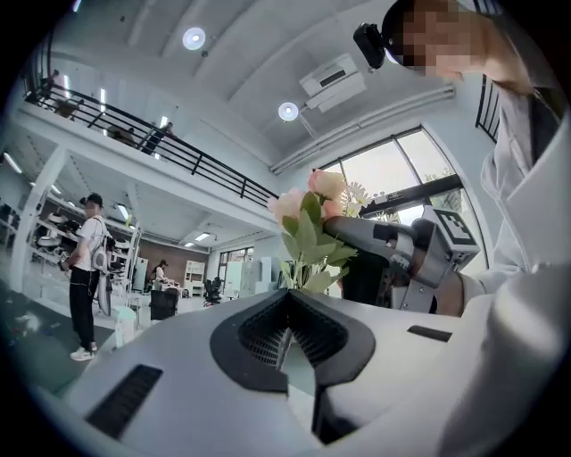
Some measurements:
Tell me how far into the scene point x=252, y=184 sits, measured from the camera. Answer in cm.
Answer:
390.3
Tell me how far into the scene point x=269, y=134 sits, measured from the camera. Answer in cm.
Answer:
448.1
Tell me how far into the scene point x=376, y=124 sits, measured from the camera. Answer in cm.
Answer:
288.9
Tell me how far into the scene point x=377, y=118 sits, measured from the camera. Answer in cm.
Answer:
263.6
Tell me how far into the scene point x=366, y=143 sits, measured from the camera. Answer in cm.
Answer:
323.1
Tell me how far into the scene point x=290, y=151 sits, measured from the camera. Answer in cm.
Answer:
505.4
